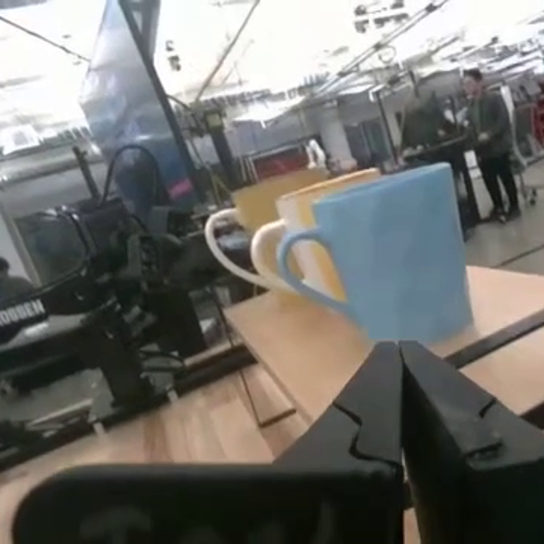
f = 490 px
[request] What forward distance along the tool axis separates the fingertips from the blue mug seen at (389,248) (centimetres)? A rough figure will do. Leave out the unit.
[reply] 12
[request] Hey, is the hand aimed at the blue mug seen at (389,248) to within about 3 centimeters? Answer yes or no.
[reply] Yes.
